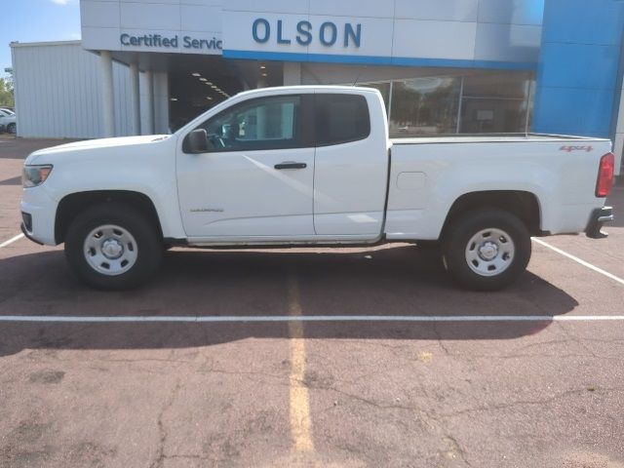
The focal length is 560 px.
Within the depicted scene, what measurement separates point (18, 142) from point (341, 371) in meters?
28.9

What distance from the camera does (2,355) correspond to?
4.26 metres

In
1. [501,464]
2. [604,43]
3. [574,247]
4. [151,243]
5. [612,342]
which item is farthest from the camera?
[604,43]

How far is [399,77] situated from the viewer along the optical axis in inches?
658

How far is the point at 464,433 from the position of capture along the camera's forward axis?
3359 mm

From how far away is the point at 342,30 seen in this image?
15.6m

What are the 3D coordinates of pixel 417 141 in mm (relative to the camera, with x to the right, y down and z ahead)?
(1104, -962, 5887)

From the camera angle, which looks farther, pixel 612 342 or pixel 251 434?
pixel 612 342

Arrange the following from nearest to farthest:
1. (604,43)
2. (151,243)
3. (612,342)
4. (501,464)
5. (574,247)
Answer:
(501,464), (612,342), (151,243), (574,247), (604,43)

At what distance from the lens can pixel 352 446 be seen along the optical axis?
10.5 ft

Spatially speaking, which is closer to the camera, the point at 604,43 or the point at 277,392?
the point at 277,392

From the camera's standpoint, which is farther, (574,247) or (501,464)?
(574,247)

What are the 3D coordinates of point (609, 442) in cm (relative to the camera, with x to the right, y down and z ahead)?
(175, 122, 330)

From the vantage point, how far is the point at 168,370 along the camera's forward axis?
13.4 feet

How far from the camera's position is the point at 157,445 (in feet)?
10.4

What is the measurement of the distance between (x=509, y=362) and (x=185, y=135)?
355 cm

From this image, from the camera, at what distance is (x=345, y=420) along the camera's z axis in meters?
3.46

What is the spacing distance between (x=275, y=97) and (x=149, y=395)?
10.4 feet

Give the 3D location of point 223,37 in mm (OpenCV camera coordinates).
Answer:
(-2416, -5379, 15438)

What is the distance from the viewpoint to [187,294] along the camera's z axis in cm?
572

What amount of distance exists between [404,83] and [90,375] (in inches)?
570

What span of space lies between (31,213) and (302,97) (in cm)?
291

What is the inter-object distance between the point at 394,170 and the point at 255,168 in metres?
1.36
